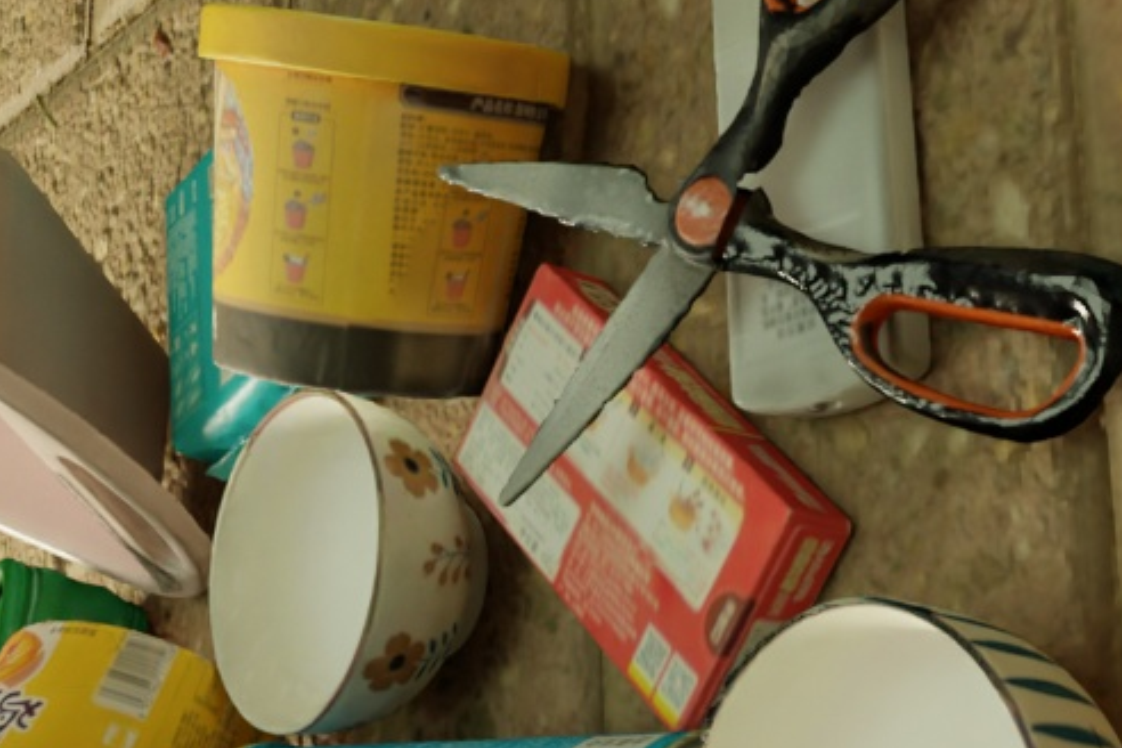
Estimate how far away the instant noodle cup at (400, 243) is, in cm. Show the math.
Edges: (377, 21), (377, 396)
Real size ≈ 12.2 cm
Size in pixels = 396 - 21 = 375 px
Focal length ≈ 2090 px
Distance from the camera = focal length · real size / size in pixels = 2090 · 12.2 / 375 = 68.0 cm
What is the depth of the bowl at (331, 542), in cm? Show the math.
Edges: (333, 391), (333, 733)
Real size ≈ 11.4 cm
Size in pixels = 733 - 391 = 342 px
Distance from the camera = focal length · real size / size in pixels = 2090 · 11.4 / 342 = 69.7 cm
